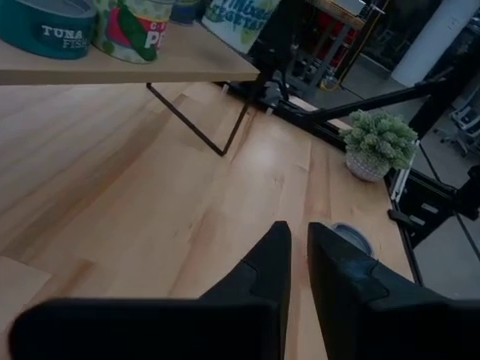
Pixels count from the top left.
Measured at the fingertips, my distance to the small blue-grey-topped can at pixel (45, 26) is 0.245 m.
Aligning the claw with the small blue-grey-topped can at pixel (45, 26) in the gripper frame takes 0.172 m to the left and 0.082 m up.
